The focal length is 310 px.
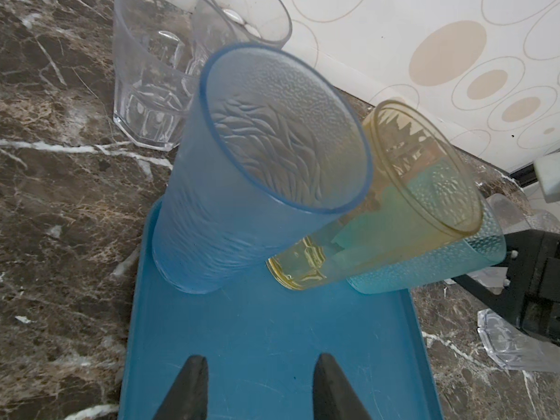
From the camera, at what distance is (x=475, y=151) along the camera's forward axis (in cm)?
68.5

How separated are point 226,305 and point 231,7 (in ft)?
0.83

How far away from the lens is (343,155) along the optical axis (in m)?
0.15

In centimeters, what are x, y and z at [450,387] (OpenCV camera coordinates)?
(17.1, 16.7, 33.4)

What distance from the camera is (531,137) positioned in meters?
0.67

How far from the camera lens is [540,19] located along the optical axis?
0.45 m

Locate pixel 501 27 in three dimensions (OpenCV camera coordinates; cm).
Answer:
(30.8, -24.0, 45.1)

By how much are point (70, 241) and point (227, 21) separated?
0.592ft

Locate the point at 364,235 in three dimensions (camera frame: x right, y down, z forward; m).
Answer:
(0.045, 0.013, 0.174)

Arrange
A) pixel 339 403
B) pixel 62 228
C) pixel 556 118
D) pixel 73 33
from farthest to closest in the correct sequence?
1. pixel 556 118
2. pixel 73 33
3. pixel 62 228
4. pixel 339 403

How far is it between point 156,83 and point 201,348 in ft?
0.53

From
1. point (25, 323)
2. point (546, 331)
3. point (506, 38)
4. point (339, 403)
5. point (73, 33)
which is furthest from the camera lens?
point (506, 38)

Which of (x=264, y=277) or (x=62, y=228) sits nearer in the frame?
(x=62, y=228)

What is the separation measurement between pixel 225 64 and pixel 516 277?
9.74 inches

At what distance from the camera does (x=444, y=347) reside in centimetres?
35.3

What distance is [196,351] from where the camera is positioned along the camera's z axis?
204mm

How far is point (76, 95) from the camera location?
23.2 centimetres

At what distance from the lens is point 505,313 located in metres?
0.24

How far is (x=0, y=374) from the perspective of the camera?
152 mm

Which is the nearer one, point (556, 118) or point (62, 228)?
point (62, 228)

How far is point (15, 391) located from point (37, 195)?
0.10m

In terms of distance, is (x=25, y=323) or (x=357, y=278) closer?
(x=25, y=323)

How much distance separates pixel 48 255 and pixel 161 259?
67 mm
